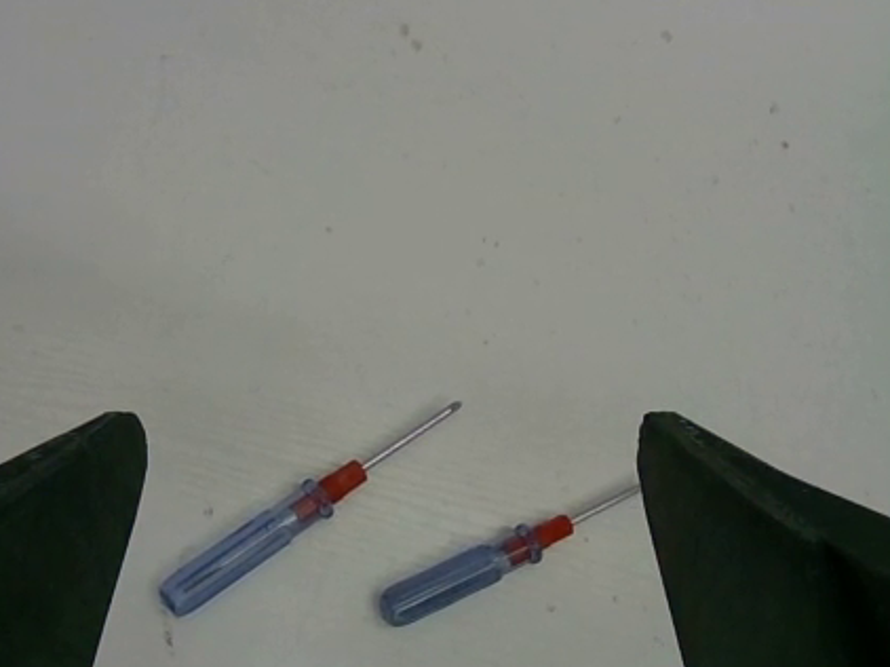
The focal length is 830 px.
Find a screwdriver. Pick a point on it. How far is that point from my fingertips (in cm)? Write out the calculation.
Where the fingertips would meet: pixel (388, 429), depth ≈ 14.9 cm
Screwdriver: pixel (311, 505), depth ≈ 36.6 cm
Ahead = object depth − fingertip depth = 36.6 − 14.9 = 21.7 cm
Right of the fingertips ≈ -4.3 cm
Down from the fingertips ≈ 5.8 cm
Distance = √(ahead² + right² + down²) = √(21.7² + (-4.3)² + 5.8²) = 22.9 cm
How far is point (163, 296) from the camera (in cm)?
38.6
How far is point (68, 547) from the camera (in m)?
0.12
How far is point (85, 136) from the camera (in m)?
0.40
